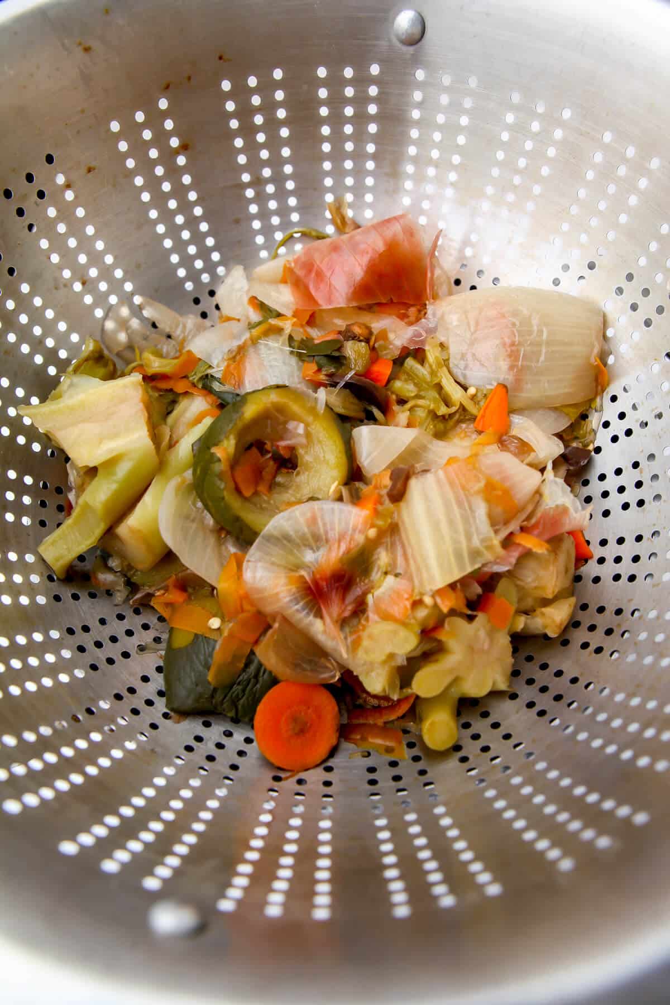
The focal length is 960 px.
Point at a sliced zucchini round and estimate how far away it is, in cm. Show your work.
Location: (269, 429)
Edges: (201, 499), (335, 417)
Span in the image = √((335 - 201)² + (499 - 417)²) = 157 px
True span ≈ 4.9 cm
Depth = focal length × true span / span in the image = 960 × 4.9 / 157 = 30.0 cm
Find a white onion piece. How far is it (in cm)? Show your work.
Location: (525, 343)
Edges: (440, 322), (594, 359)
Span in the image = √((594 - 440)² + (359 - 322)²) = 158 px
True span ≈ 5.3 cm
Depth = focal length × true span / span in the image = 960 × 5.3 / 158 = 32.2 cm
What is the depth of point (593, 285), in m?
0.335
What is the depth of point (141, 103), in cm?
33.8
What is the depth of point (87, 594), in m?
0.322
